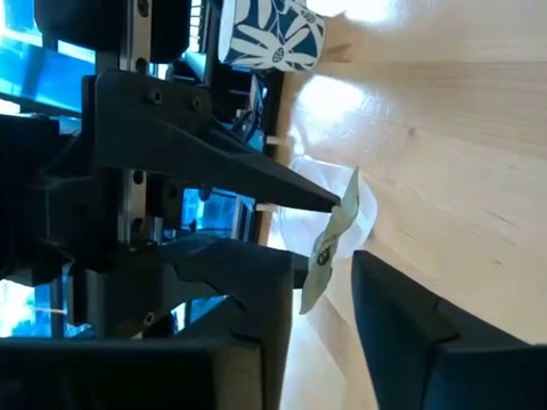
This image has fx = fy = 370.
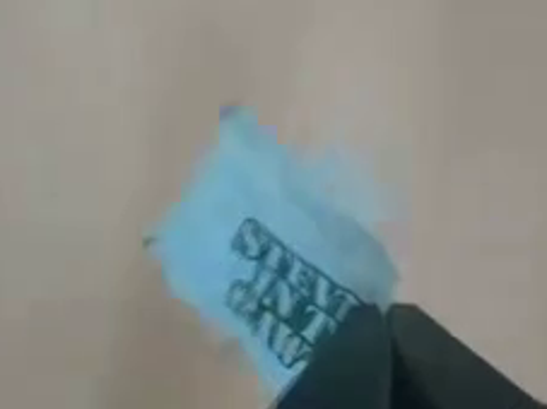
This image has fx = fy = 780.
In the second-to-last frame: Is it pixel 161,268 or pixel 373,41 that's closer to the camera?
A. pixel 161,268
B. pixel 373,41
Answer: A
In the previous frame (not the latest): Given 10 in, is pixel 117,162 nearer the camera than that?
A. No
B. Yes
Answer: B
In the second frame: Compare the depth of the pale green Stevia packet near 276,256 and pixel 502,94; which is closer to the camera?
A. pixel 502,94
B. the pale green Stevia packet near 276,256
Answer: B
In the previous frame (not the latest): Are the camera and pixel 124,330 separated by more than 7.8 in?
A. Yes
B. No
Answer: B
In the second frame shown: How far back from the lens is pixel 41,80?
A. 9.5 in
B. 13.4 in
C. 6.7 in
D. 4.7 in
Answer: A
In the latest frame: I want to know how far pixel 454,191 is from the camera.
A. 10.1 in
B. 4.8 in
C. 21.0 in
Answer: A
